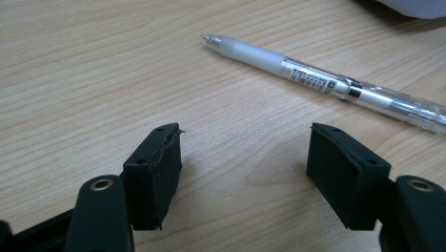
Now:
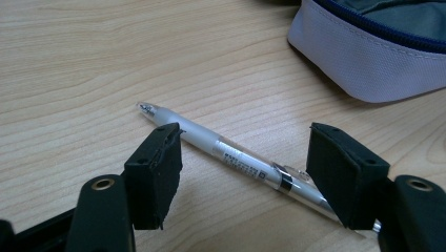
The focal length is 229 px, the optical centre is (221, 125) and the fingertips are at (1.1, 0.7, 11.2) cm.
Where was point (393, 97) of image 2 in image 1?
out of view
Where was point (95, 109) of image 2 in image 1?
[159, 46]
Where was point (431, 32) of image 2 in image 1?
out of view
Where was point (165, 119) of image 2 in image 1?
[231, 47]
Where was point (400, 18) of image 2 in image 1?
out of view
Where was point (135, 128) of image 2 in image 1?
[201, 59]
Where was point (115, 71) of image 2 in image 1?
[170, 15]
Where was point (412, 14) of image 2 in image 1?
out of view
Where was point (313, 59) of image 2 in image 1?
out of view
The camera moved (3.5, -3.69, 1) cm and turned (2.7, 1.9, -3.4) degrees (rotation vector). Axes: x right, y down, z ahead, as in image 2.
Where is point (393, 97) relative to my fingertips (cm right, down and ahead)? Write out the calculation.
Same point in image 1: out of view, so can't triangulate
Depth by eye: about 13.1 cm
Right of the camera: about 10.0 cm
Down from the camera: about -1.7 cm
From the fingertips = (right, down, depth) - fingertips = (10.0, -1.7, 13.1) - (1.1, 0.7, 11.2) = (8.9, -2.4, 1.9) cm
Between the fingers? no
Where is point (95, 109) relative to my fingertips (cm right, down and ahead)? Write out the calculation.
Same point in image 1: (159, 46)
Lens distortion: small
Without the rotation = (159, 46) rotated by (-2.7, -1.9, 3.4) degrees = (156, 54)
Parallax in x = 156 - 95 = 61 px
Pixels from centre = 156 - 221 = -65 px
Depth = (focal length * move right - pixels from centre * move ahead) / parallax = (229 * 3.5 - (-65) * 1) / 61 = (801.5 - (-65)) / 61 = 866.5 / 61 = 14.2 cm
Right of the camera = (x - centre x) * depth / focal length = (95 - 221) * 14.2 / 229 = -7.8 cm
Down from the camera = (y - centre y) * depth / focal length = (109 - 125) * 14.2 / 229 = -1.0 cm
From the fingertips = (right, down, depth) - fingertips = (-7.8, -1.0, 14.2) - (1.1, 0.7, 11.2) = (-8.9, -1.7, 3.0) cm
Between the fingers? no
